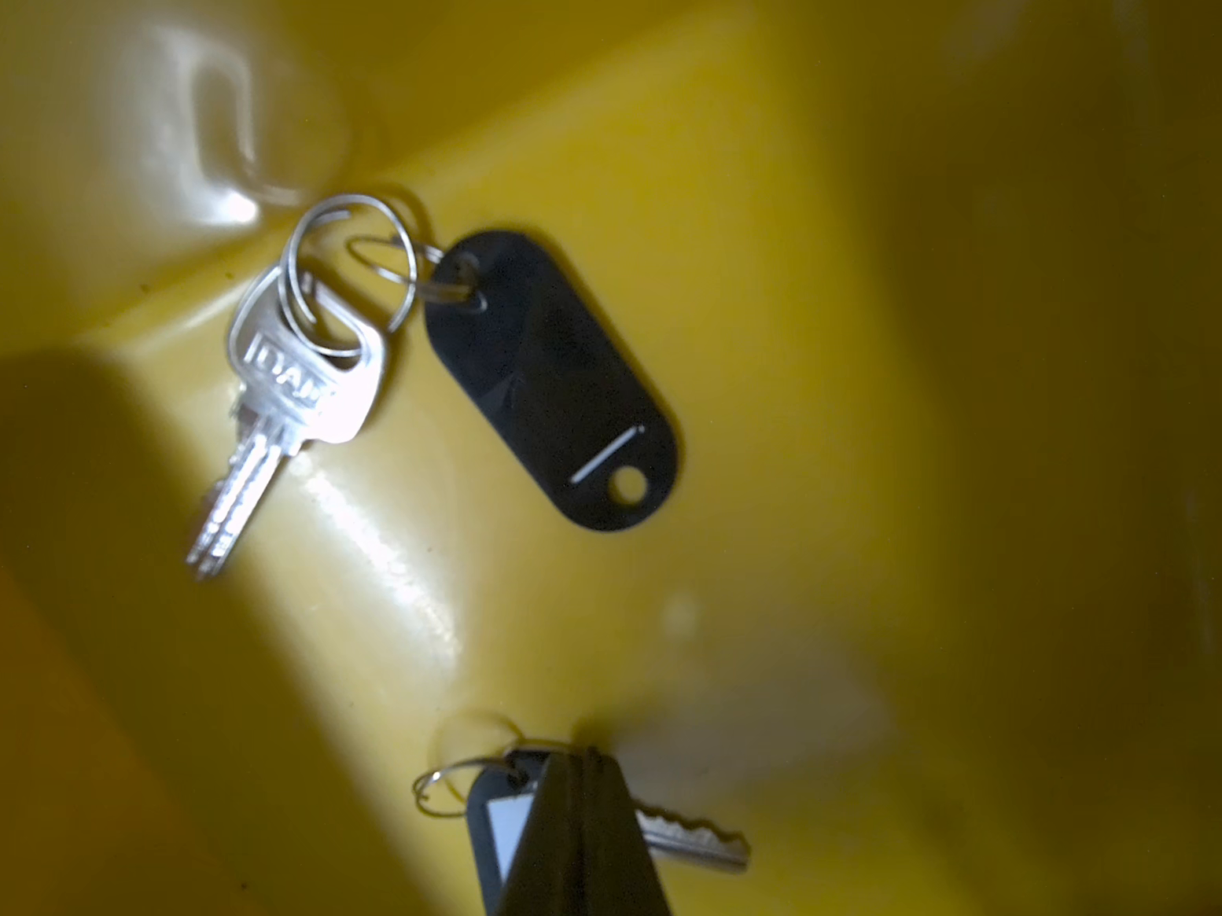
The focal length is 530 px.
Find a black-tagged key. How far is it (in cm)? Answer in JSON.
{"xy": [524, 345], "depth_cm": 8.2}
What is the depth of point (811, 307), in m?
0.082
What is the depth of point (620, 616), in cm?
9.4
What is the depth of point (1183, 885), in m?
0.108
